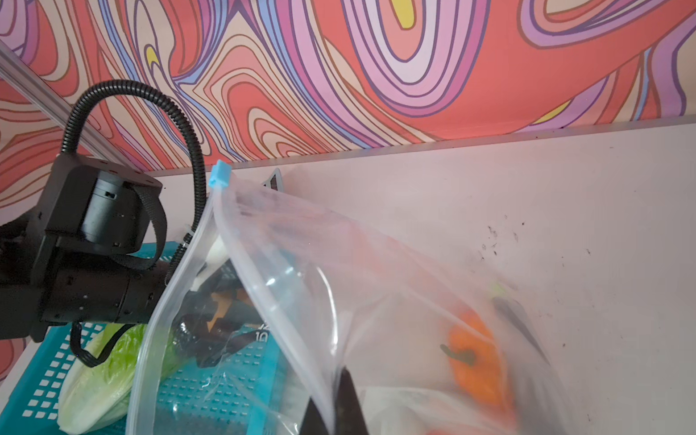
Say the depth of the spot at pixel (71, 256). 22.4 cm.
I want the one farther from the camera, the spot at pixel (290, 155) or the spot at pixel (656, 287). The spot at pixel (290, 155).
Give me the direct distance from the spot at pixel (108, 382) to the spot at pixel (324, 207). 36.1 cm.
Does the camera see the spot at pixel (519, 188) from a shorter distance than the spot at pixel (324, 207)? Yep.
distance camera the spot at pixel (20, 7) 49.1 cm.
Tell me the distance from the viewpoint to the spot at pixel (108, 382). 34.8 cm.
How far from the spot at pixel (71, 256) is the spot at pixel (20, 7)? 57.8 cm.
